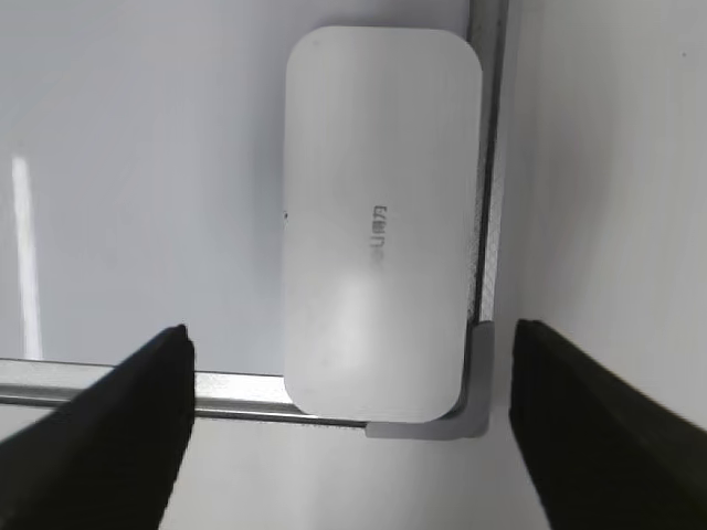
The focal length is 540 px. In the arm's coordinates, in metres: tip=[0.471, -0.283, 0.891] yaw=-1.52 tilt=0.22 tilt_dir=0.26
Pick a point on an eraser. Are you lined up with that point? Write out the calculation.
Eraser: at (380, 222)
Spot straight below the gripper: (355, 281)
Error right in the image ~ 0.008 m
Error up in the image ~ 0.021 m
Image right, in the arm's axes = (cos(yaw), sin(yaw)) = (cos(-1.52), sin(-1.52)) = (0.051, -0.999)
Image up, in the arm's axes = (-sin(yaw), cos(yaw)) = (0.999, 0.051)
Move = error right * image right + error up * image up = 0.008 * (0.051, -0.999) + 0.021 * (0.999, 0.051) = (0.021, -0.007) m
Goal = tip + move = (0.471, -0.283) + (0.021, -0.007) = (0.492, -0.290) m
Distance to move = sqrt(0.021**2 + (-0.007)**2) = 0.022 m
Lined up (within 0.02 m)? 0.022 >= 0.02, so no
